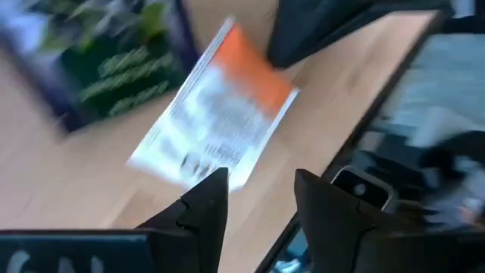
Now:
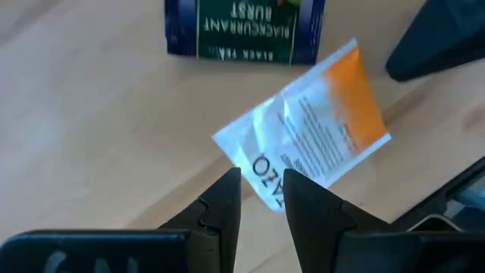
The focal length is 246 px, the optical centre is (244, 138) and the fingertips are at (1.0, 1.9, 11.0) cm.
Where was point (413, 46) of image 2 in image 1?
[285, 40]
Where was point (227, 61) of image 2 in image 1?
[120, 114]
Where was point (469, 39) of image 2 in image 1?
[320, 26]
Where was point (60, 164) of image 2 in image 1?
out of view
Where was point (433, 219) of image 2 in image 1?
[346, 171]
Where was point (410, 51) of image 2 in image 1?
[284, 44]
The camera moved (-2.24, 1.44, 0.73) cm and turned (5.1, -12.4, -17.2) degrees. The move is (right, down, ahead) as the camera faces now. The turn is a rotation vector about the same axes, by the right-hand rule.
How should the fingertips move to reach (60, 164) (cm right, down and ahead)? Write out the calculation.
Same point in image 1: out of view, so can't triangulate
Depth by eye ≈ 9.5 cm
Right of the camera = (x - centre x) * depth / focal length = (60 - 244) * 9.5 / 246 = -7.1 cm
Down from the camera = (y - centre y) * depth / focal length = (164 - 138) * 9.5 / 246 = 1.0 cm
Offset = (right, down, depth) - fingertips = (-7.1, 1.0, 9.5) - (1.0, 1.9, 11.0) = (-8.1, -0.9, -1.5) cm
Between the fingers? no
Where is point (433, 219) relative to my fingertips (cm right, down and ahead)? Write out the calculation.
Same point in image 1: (346, 171)
Lens distortion: small
Without the rotation = (346, 171) rotated by (-5.1, 12.4, 17.2) degrees = (397, 241)
Disparity in x = 397 - 433 = -36 px
Pixels from centre = 397 - 244 = 153 px
Depth = (focal length * move right - pixels from centre * move ahead) / disparity = (246 * (-2.24) - 153 * 0.73) / (-36) = (-551.04 - 111.69) / (-36) = -662.73 / (-36) = 18.4 cm
Right of the camera ≈ 14.3 cm
Down from the camera ≈ 6.1 cm
Offset = (right, down, depth) - fingertips = (14.3, 6.1, 18.4) - (1.0, 1.9, 11.0) = (13.3, 4.2, 7.4) cm
Between the fingers? no
